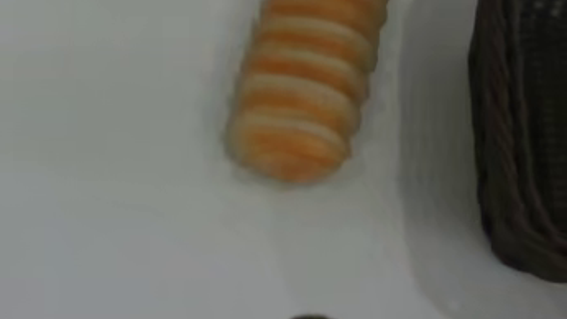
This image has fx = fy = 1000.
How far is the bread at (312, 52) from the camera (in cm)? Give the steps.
Actual size ≈ 6.4 cm
Endpoints: (250, 35), (372, 70)
Apparent size = √((372 - 250)² + (70 - 35)²) = 127 px
Distance = focal length × actual size / apparent size = 1000 × 6.4 / 127 = 50.4 cm
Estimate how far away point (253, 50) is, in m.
0.514
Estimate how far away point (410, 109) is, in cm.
53.4
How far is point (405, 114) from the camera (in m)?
0.532
